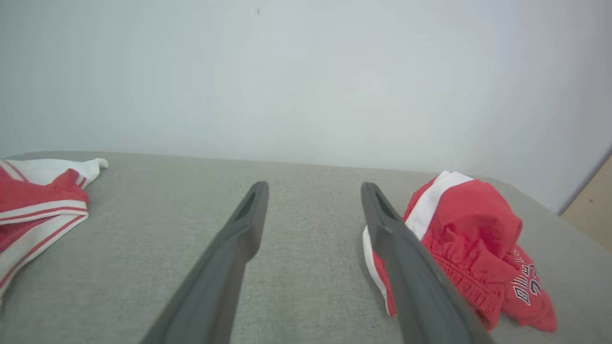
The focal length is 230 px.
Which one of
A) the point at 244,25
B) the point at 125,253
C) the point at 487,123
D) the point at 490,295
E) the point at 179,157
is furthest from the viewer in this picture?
the point at 487,123

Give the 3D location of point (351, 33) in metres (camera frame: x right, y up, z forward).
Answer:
(0.099, 0.332, 0.508)

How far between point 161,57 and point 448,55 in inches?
26.36

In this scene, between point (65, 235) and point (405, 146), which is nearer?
point (65, 235)

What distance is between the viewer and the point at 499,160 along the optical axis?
796 mm

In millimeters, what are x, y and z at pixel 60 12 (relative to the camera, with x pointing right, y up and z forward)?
(-456, 315, 389)

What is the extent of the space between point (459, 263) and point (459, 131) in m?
0.65

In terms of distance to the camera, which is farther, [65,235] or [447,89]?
[447,89]

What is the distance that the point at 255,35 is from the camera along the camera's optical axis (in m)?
0.47

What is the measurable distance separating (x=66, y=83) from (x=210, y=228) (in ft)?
1.65

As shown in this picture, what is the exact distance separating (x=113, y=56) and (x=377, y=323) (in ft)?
2.08

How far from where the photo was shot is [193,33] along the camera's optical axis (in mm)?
452

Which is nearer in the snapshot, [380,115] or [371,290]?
[371,290]

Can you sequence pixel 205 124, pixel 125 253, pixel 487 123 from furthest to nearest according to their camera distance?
pixel 487 123 > pixel 205 124 > pixel 125 253

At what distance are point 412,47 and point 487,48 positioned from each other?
222 millimetres

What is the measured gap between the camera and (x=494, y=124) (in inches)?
28.01

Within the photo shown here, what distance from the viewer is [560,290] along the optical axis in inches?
10.54

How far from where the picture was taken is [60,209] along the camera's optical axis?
22.7 cm

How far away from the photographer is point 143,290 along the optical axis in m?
0.19

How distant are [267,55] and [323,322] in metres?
0.51

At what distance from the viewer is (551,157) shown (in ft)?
2.76

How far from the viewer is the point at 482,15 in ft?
1.76

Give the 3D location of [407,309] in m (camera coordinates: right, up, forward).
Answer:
(0.029, -0.037, 0.067)
